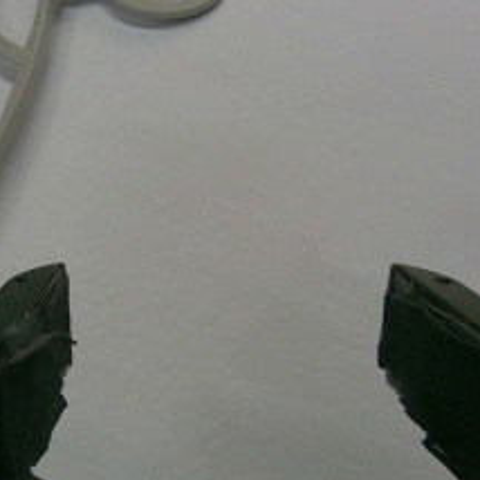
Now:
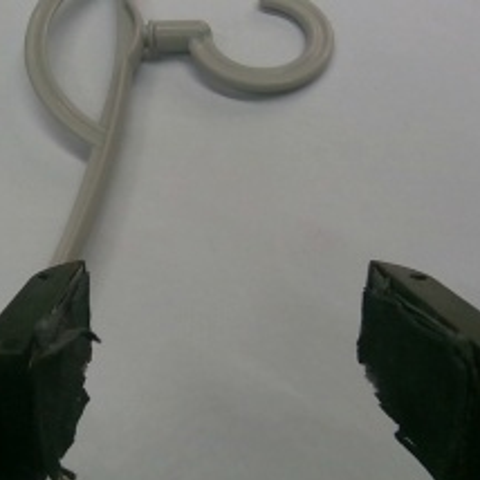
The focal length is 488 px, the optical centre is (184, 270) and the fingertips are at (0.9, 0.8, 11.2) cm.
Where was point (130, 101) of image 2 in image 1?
[53, 34]
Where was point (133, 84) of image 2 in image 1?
[56, 21]
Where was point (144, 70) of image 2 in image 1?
[66, 12]
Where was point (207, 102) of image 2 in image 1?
[121, 32]
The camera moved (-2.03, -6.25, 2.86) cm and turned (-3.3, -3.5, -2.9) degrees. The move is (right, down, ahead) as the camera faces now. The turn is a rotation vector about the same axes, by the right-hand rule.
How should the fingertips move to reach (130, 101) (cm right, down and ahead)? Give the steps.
In image 1: (53, 34)
Lens distortion: small
Without the rotation = (53, 34) rotated by (3.3, 3.5, 2.9) degrees = (94, -4)
Parallax in y = -4 - 101 = -105 px
Pixels from centre = -4 - 270 = -274 px
Depth = (focal length × move down - pixels from centre × move ahead) / parallax = (488 × (-6.25) - (-274) × 2.86) / (-105) = (-3050 - (-783.64)) / (-105) = -2266.36 / (-105) = 21.6 cm
Right of the camera = (x - centre x) × depth / focal length = (130 - 184) × 21.6 / 488 = -2.4 cm
Down from the camera = (y - centre y) × depth / focal length = (101 - 270) × 21.6 / 488 = -7.5 cm
From the fingertips = (right, down, depth) - fingertips = (-2.4, -7.5, 21.6) - (0.9, 0.8, 11.2) = (-3.3, -8.3, 10.4) cm
Would closing now pinch that exact spot? no
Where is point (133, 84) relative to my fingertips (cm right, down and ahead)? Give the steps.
In image 1: (56, 21)
Lens distortion: small
Without the rotation = (56, 21) rotated by (3.3, 3.5, 2.9) degrees = (97, -17)
Parallax in y = -17 - 84 = -101 px
Pixels from centre = -17 - 270 = -287 px
Depth = (focal length × move down - pixels from centre × move ahead) / parallax = (488 × (-6.25) - (-287) × 2.86) / (-101) = (-3050 - (-820.82)) / (-101) = -2229.18 / (-101) = 22.1 cm
Right of the camera = (x - centre x) × depth / focal length = (133 - 184) × 22.1 / 488 = -2.3 cm
Down from the camera = (y - centre y) × depth / focal length = (84 - 270) × 22.1 / 488 = -8.4 cm
From the fingertips = (right, down, depth) - fingertips = (-2.3, -8.4, 22.1) - (0.9, 0.8, 11.2) = (-3.2, -9.2, 10.9) cm
Would closing now pinch that exact spot? no
